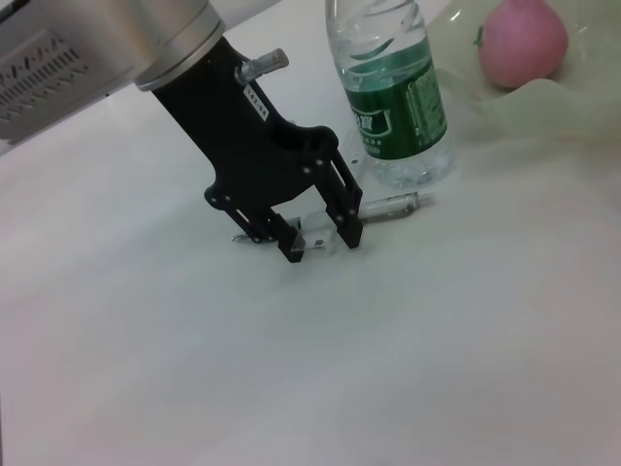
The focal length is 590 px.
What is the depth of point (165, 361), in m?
0.373
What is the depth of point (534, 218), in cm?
35.6
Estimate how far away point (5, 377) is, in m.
0.417
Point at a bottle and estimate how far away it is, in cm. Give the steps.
Pixel: (375, 36)
Opposite edges: (348, 98), (436, 78)
Apparent size = √((436 − 348)² + (98 − 78)²) = 90 px
Actual size ≈ 5.7 cm
Depth = focal length × actual size ÷ apparent size = 590 × 5.7 ÷ 90 = 37.4 cm
